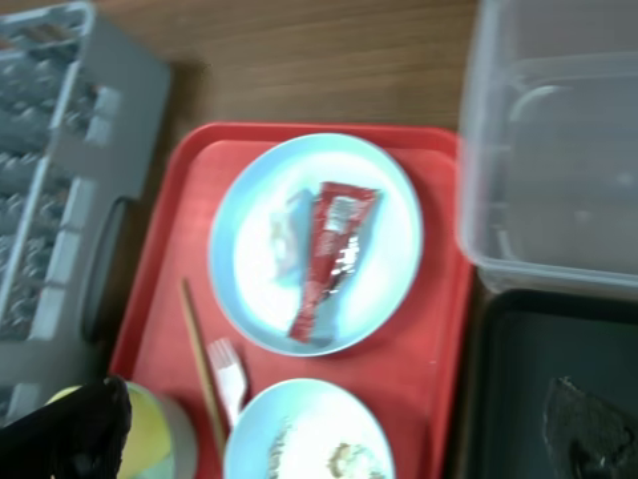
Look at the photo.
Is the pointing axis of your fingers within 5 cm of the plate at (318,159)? Yes.
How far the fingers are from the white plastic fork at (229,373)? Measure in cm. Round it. My estimate: 29 cm.
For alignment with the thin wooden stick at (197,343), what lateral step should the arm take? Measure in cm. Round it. From here, 12 cm left.
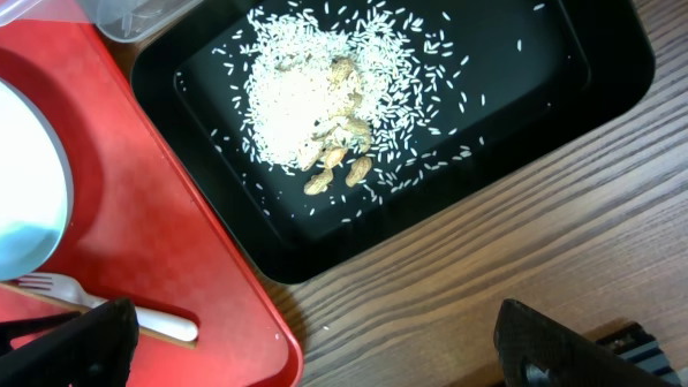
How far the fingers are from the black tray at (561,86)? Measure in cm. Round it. My estimate: 25 cm.
